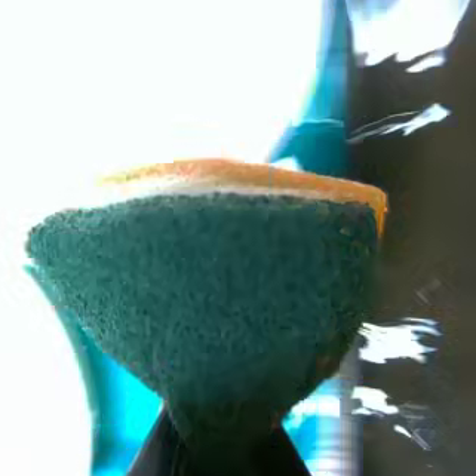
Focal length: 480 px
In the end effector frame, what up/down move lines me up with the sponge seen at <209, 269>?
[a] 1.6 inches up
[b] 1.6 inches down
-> a
